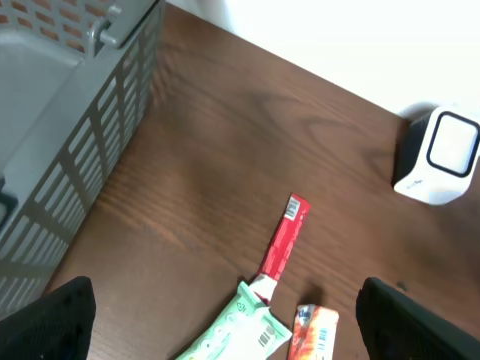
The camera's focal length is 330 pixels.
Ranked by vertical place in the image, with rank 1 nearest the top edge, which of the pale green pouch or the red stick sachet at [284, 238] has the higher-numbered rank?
The pale green pouch.
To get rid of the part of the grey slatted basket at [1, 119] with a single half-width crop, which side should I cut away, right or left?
Left.
